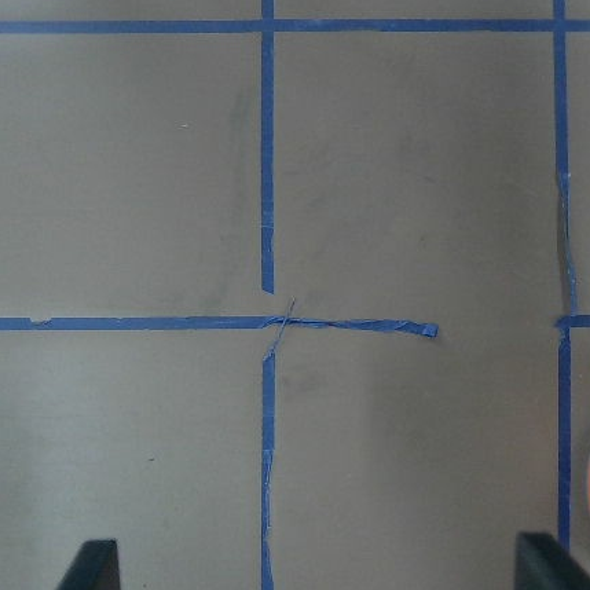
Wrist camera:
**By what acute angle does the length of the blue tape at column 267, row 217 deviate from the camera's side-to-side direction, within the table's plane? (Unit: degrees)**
90

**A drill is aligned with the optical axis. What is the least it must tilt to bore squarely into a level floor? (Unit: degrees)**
4

